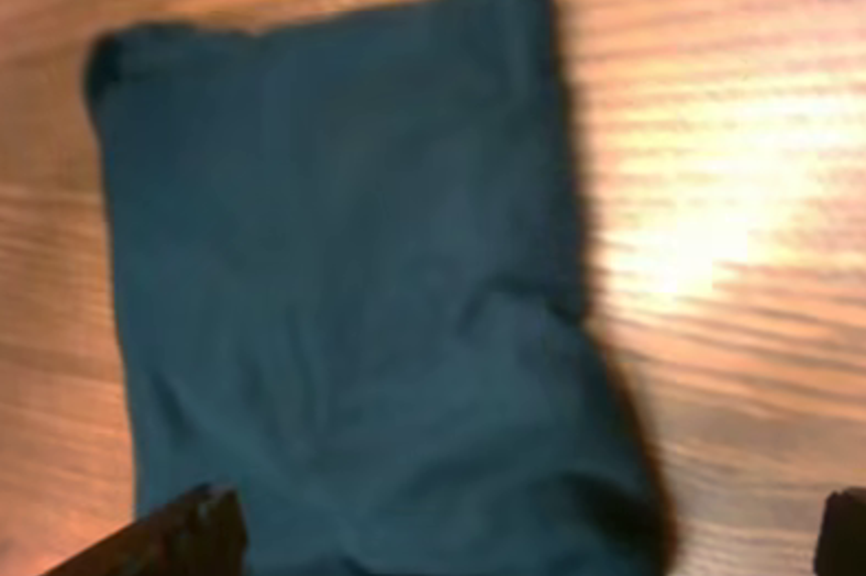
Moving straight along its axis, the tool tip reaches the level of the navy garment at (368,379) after 0.122 meters.
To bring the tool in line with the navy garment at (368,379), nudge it left.
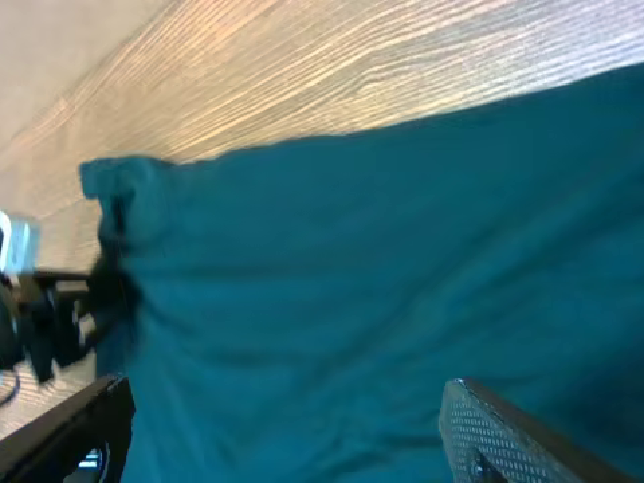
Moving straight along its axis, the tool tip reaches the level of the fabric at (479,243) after 0.124 meters.
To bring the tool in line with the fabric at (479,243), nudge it right.
